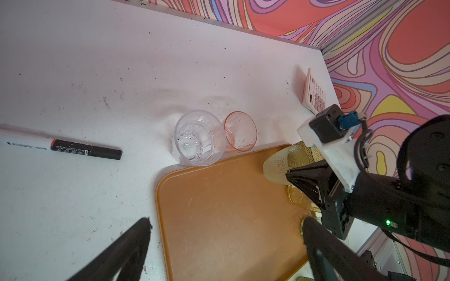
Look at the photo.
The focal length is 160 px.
1. Left or right: where is the marker relative to the jaws?
Left
2. The marker: how far in front of the fingers, along the direction the hand points?
Approx. 13.2 cm
